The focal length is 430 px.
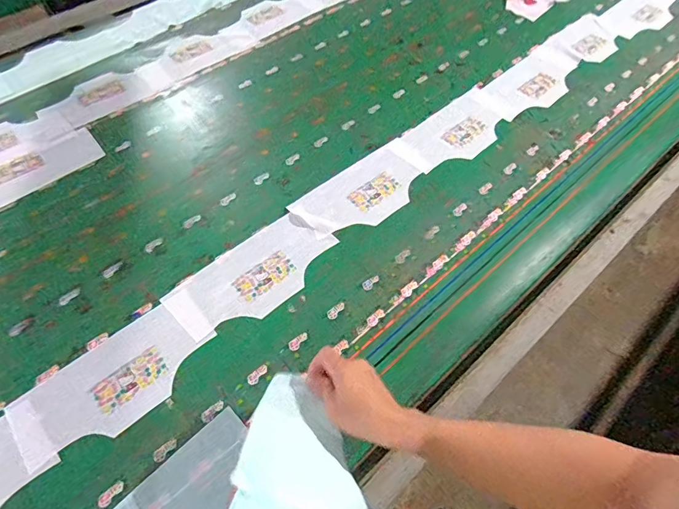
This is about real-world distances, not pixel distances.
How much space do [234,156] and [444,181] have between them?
0.412 meters

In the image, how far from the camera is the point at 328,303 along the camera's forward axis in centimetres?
68.6

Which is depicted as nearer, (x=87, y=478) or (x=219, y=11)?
(x=87, y=478)

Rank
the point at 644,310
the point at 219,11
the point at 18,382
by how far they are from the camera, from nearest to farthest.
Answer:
1. the point at 18,382
2. the point at 219,11
3. the point at 644,310

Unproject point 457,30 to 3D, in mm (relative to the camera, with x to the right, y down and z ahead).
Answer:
(291, -551, 1051)

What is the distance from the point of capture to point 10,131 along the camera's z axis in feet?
2.860

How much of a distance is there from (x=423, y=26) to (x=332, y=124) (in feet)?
1.318

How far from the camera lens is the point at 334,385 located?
0.488 metres

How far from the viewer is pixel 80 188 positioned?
0.805 m

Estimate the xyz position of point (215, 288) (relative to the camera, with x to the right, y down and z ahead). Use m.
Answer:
(-0.201, 0.055, 0.694)

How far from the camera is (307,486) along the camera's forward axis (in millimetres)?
449

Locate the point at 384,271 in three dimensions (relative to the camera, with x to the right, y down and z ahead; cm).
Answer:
(7.5, 2.8, 71.6)

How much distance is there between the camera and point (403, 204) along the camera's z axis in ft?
2.595

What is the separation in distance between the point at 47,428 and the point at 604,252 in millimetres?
918

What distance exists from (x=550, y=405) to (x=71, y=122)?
161.4 centimetres

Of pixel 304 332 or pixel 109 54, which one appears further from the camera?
pixel 109 54

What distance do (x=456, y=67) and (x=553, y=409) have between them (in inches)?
46.12

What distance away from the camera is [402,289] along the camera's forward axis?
0.698 metres

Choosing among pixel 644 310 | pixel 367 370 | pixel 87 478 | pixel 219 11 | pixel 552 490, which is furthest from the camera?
pixel 644 310

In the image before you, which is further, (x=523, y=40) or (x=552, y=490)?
(x=523, y=40)

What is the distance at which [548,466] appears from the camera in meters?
0.406

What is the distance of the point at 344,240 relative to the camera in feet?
2.458

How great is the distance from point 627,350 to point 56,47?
1.987 metres
